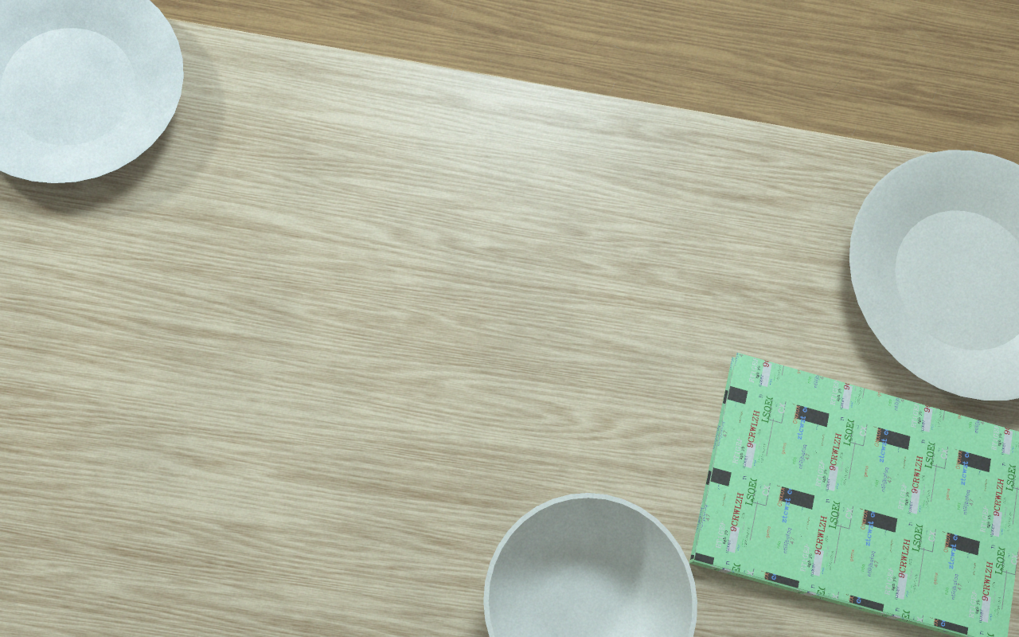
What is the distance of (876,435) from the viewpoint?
32.55 inches

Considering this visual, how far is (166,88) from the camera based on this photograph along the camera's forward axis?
32.93 inches

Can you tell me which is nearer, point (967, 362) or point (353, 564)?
point (353, 564)

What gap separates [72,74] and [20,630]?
0.36m

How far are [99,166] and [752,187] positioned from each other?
1.450 ft

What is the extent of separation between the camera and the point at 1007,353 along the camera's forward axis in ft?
2.82

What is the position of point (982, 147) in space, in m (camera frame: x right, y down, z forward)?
(0.621, -0.224, 1.648)

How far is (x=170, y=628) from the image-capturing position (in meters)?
0.75

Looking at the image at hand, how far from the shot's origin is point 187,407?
0.79 meters

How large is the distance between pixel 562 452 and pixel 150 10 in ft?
1.33

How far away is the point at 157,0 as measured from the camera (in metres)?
1.58

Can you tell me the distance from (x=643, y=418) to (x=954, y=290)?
242 millimetres

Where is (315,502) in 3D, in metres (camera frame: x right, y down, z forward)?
(-0.121, 0.115, 0.786)

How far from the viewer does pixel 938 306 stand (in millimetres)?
868

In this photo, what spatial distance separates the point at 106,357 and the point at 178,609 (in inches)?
6.54

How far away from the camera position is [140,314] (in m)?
0.81

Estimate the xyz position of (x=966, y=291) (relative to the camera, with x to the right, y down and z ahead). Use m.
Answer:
(0.318, -0.019, 0.873)

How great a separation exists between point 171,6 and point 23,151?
32.09 inches

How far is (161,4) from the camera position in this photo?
62.01 inches

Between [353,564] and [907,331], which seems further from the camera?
[907,331]
